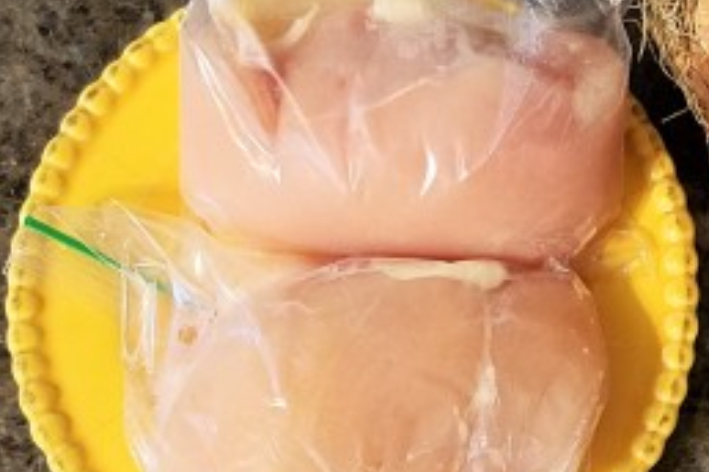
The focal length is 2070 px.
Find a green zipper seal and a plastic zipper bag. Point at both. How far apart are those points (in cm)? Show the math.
Green zipper seal: at (89, 251), depth ≈ 57.5 cm
Plastic zipper bag: at (328, 391), depth ≈ 54.0 cm
Offset in the image plane ≈ 8.0 cm
Depth offset = 57.5 − 54.0 = 3.5 cm
Total distance = √(offset in the image plane² + depth offset²) = √(8.0² + 3.5²) = 8.7 cm
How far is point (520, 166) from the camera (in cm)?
54.9
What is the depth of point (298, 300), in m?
0.550
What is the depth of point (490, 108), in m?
0.546
